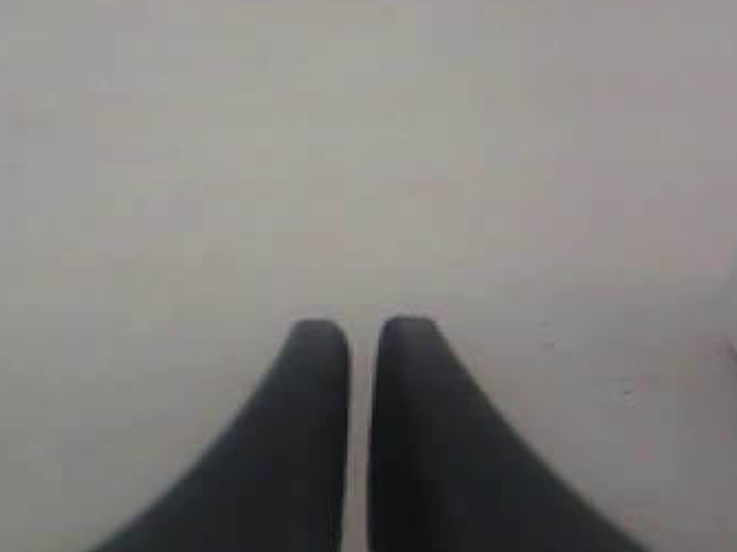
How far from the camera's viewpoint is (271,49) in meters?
0.521

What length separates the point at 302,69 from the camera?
50.4cm

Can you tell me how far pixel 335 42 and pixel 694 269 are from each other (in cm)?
22.7

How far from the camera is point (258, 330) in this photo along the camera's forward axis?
1.158 ft

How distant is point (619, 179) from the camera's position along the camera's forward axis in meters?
0.427

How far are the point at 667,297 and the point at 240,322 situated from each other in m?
0.143

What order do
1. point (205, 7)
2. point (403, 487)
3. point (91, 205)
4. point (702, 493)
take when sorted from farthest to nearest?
point (205, 7)
point (91, 205)
point (702, 493)
point (403, 487)

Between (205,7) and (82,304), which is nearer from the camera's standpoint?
(82,304)

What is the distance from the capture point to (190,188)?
422 mm

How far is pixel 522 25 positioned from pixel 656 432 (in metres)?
0.287

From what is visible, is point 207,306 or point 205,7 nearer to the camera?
point 207,306

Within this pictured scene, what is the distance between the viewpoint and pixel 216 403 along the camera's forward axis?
0.327 m

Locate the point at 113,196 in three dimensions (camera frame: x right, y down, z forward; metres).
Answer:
(-0.098, -0.031, 0.416)

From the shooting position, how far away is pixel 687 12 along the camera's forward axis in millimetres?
561

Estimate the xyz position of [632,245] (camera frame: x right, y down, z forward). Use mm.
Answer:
(95, -11, 392)

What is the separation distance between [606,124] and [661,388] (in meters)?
0.165

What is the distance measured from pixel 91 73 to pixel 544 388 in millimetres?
278

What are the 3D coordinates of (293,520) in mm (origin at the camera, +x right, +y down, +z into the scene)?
(-5, 16, 76)

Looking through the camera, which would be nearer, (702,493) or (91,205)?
(702,493)

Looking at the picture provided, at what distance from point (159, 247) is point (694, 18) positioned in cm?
31.8

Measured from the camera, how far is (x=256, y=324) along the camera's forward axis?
0.356 meters

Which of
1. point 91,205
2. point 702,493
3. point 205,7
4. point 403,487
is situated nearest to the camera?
point 403,487

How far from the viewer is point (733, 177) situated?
1.410 ft
